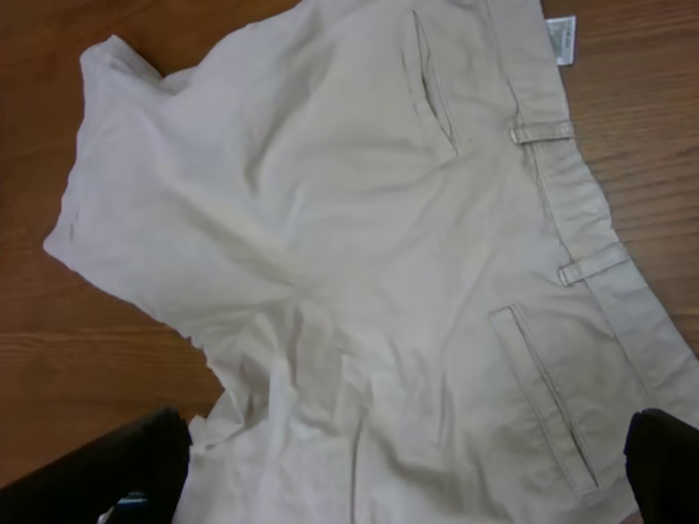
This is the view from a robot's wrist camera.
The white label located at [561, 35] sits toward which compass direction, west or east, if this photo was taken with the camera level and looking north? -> East
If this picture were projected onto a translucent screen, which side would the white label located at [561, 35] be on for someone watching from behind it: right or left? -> Left
